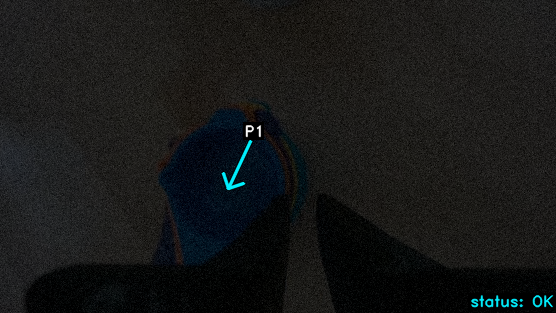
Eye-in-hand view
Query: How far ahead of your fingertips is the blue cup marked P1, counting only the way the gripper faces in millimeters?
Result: The approach-axis offset between the TCP and the blue cup marked P1 is 63 millimeters.
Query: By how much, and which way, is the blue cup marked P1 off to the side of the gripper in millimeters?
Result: Compared with the fingertips, the blue cup marked P1 sits off to the side by 41 millimeters to the left.
